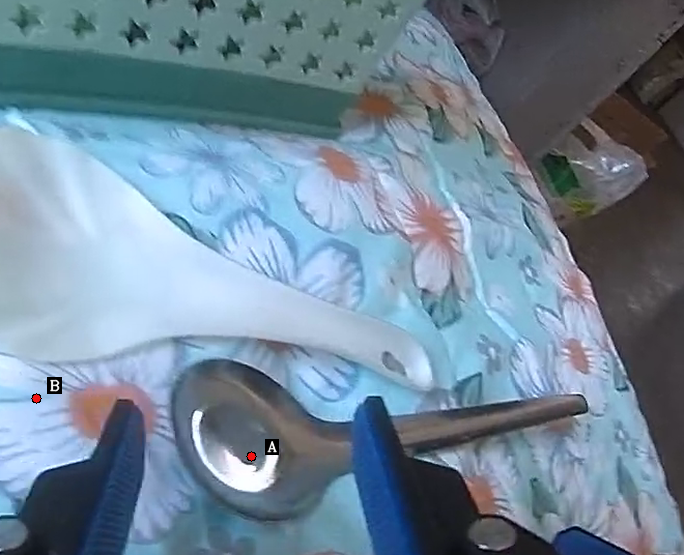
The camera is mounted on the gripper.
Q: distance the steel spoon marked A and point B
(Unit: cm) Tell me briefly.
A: roughly 5.7 centimeters
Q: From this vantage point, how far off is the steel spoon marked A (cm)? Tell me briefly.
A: Its depth is about 16.0 centimeters.
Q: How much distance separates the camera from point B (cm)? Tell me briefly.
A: It's 13.4 centimeters away.
